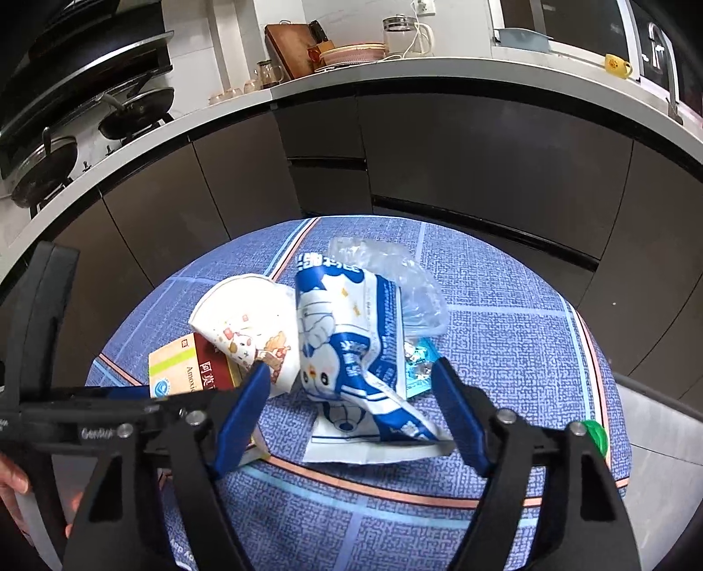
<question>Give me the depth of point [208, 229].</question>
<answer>30.3 inches</answer>
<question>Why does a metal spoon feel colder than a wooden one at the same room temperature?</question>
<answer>Metal conducts heat away from your hand faster than wood does.</answer>
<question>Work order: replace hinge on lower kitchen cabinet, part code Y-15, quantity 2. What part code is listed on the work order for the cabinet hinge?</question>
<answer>The part code listed is Y-15.</answer>
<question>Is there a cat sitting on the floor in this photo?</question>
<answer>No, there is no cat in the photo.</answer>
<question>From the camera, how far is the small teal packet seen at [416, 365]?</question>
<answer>6.9 inches</answer>
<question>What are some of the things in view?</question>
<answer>Blue and white bag, paper cup, small box, clear plastic, pans, table</answer>
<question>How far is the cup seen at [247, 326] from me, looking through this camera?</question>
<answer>5.9 inches</answer>
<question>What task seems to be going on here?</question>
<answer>A gripper seems to be picking up or moving packaging items on a round table.</answer>
